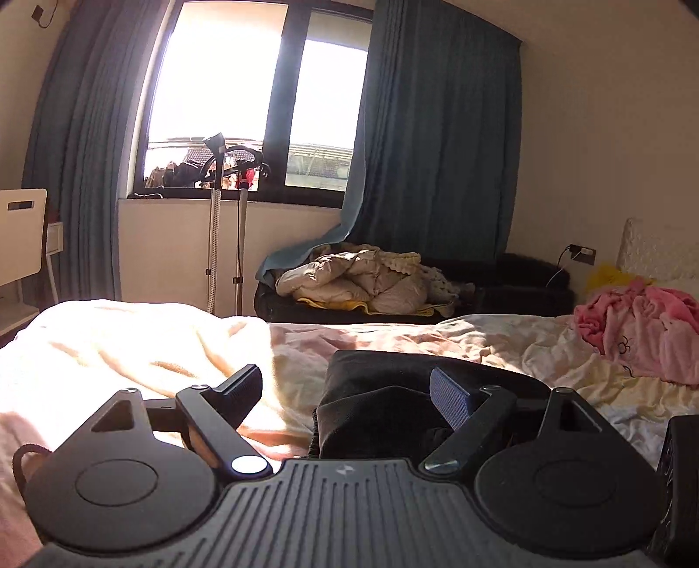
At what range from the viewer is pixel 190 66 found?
4.741ft

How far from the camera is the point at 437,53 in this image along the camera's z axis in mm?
1552

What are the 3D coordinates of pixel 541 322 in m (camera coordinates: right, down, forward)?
(0.558, 0.087, 0.813)

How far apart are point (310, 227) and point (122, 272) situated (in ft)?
3.548

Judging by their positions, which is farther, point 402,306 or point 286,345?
point 402,306

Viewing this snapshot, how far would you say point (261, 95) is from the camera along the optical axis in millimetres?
1621

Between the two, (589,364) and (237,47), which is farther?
(237,47)

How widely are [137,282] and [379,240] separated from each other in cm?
135.1

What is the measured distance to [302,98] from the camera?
1666 mm

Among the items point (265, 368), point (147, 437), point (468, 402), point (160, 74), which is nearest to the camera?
point (147, 437)

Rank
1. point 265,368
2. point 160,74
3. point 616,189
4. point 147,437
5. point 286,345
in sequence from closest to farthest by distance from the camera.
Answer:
point 147,437
point 265,368
point 286,345
point 616,189
point 160,74

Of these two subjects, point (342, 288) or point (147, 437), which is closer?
point (147, 437)

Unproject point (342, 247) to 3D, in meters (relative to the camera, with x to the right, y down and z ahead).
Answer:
(-0.015, -0.209, 1.529)

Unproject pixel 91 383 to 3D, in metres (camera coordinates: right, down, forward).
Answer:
(-0.312, 0.113, 0.300)

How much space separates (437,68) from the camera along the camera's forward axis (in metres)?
1.583

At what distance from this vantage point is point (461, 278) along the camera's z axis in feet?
6.290

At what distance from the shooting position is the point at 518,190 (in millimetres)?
1936

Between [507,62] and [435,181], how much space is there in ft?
3.866

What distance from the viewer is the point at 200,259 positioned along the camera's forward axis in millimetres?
1573

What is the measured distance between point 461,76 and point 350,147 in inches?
34.62

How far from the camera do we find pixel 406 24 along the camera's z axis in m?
1.449

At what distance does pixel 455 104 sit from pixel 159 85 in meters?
1.804

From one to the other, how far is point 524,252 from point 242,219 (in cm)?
171.0
